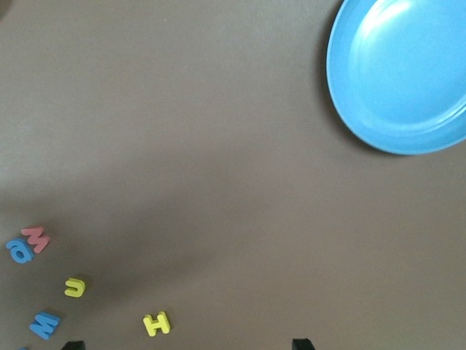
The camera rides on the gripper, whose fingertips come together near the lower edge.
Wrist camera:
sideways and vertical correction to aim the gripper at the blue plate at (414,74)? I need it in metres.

Right by 0.224 metres, up by 0.186 metres.

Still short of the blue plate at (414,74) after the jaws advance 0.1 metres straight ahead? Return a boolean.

True

